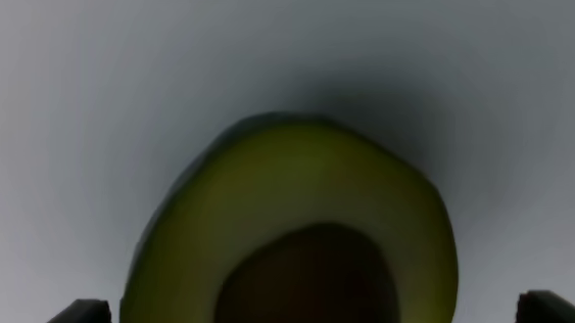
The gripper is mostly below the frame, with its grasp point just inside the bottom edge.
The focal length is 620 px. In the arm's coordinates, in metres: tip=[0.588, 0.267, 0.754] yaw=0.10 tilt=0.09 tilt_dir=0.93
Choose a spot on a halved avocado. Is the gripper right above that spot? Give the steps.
Halved avocado: at (292, 273)
Going straight down, the gripper lands at: (314, 315)
Offset right in the image ≈ -0.005 m
Offset up in the image ≈ 0.018 m
Image right, in the arm's axes = (cos(yaw), sin(yaw)) = (cos(0.10), sin(0.10)) = (0.995, 0.100)
Image up, in the arm's axes = (-sin(yaw), cos(yaw)) = (-0.100, 0.995)
Move = offset right * image right + offset up * image up = -0.005 * (0.995, 0.100) + 0.018 * (-0.100, 0.995) = (-0.007, 0.017) m
Goal = tip + move = (0.588, 0.267) + (-0.007, 0.017) = (0.581, 0.284) m
Length of the move = sqrt((-0.007)^2 + 0.017^2) = 0.018 m
Lined up (within 0.02 m)? 0.018 < 0.02, so yes
